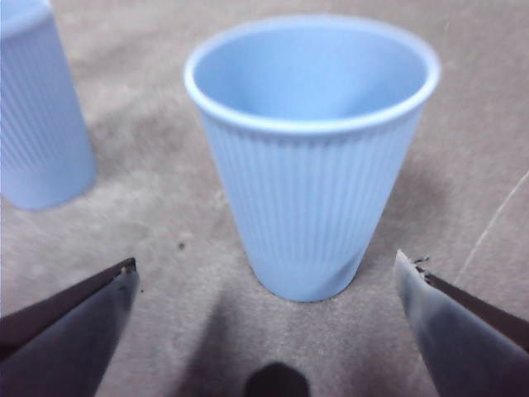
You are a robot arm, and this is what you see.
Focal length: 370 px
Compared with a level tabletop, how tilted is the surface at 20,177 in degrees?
about 82°
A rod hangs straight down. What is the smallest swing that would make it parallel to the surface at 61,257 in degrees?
about 90°
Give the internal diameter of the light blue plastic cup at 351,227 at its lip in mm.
about 74 millimetres
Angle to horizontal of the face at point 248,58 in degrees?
about 83°
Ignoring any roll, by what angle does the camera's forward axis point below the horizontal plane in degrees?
about 44°
